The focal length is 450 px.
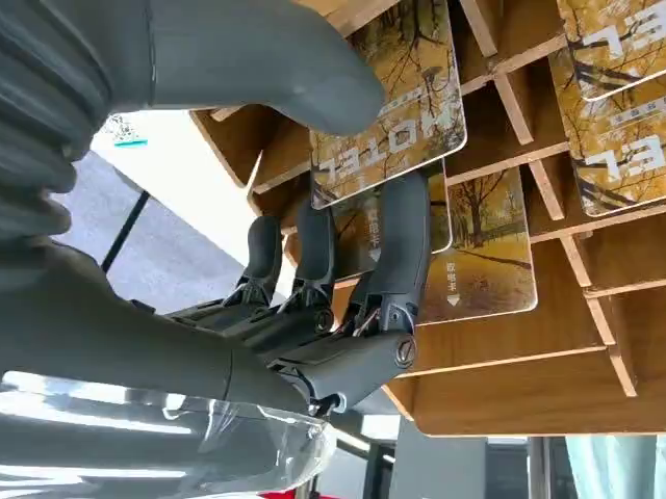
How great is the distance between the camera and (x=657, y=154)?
95 mm

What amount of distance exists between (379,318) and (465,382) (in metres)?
0.109

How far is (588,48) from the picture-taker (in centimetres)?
9.3

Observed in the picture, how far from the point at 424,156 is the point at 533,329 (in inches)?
3.65

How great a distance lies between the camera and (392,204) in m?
0.130

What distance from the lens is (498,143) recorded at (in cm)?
12.9

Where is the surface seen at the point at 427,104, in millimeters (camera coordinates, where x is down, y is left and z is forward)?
(-40, -26, 121)

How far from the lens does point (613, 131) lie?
102 mm

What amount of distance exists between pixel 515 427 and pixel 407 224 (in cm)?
11.5

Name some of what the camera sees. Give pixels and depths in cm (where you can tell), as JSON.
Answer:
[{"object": "cards", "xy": [390, 115]}, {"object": "wooden divider box", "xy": [597, 395], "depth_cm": 17.0}]

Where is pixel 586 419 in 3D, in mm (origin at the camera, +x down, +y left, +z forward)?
(67, -100, 168)

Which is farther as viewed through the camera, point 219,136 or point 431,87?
point 219,136

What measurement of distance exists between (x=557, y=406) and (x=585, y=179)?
11.5 centimetres

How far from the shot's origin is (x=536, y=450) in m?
1.225

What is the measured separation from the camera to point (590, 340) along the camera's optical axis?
0.153 meters

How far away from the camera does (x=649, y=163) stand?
3.76 inches

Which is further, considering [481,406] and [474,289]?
[481,406]

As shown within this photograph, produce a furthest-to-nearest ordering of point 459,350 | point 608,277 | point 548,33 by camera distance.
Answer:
1. point 459,350
2. point 608,277
3. point 548,33
